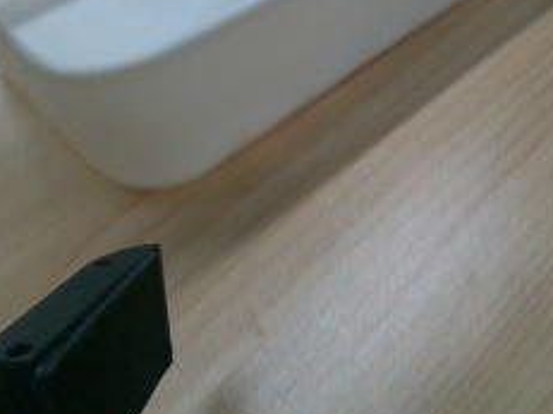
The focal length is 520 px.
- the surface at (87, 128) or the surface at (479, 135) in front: surface at (87, 128)
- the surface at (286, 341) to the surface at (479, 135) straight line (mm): 89
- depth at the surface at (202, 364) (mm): 129
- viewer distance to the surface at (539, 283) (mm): 127
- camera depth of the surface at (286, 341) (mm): 129
